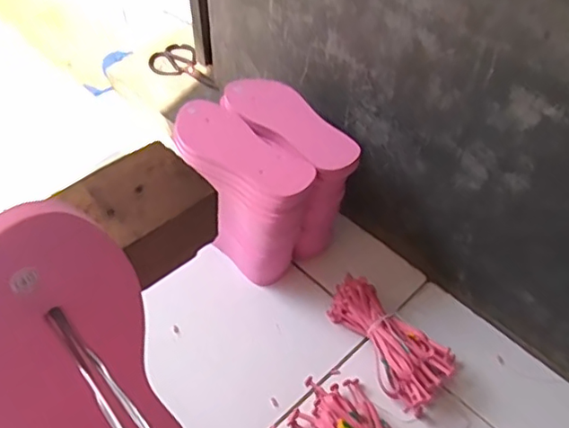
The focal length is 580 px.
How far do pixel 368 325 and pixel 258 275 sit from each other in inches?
7.53

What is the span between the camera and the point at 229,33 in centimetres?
99.5

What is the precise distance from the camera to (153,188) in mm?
297

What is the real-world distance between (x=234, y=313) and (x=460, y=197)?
15.08 inches

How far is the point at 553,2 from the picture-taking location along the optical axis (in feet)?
1.84

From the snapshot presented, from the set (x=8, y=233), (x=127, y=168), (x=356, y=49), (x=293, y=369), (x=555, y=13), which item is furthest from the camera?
(x=293, y=369)

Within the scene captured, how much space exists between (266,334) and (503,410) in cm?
35.5

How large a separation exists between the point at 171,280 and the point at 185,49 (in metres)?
0.55

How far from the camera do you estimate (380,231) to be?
963 mm

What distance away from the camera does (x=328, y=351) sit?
0.89 m

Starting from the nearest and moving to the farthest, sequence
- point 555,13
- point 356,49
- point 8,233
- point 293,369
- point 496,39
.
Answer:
point 8,233 < point 555,13 < point 496,39 < point 356,49 < point 293,369

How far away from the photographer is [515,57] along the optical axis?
0.63m

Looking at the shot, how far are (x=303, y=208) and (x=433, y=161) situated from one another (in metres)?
0.19

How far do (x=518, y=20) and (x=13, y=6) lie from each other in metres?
1.60

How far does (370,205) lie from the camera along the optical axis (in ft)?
3.12

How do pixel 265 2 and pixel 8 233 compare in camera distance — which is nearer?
pixel 8 233

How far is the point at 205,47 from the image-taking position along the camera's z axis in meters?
1.14

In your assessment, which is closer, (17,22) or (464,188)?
(464,188)

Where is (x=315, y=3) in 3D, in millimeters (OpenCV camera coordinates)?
(44, -296, 810)

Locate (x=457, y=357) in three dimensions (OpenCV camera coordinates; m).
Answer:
(0.251, 0.208, 0.837)

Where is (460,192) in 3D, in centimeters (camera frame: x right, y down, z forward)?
(24.0, -2.9, 78.4)

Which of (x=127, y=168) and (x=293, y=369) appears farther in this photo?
(x=293, y=369)

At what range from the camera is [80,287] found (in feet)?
0.81
